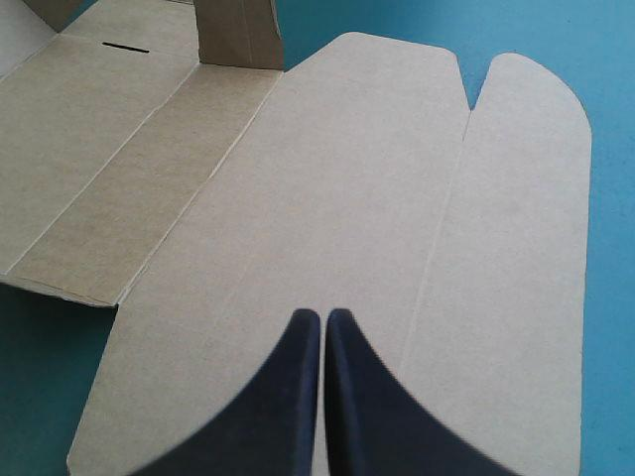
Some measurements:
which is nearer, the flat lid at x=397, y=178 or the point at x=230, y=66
The flat lid at x=397, y=178

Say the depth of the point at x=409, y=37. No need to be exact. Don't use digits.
Fifty-three centimetres

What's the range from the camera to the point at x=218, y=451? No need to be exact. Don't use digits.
Six centimetres

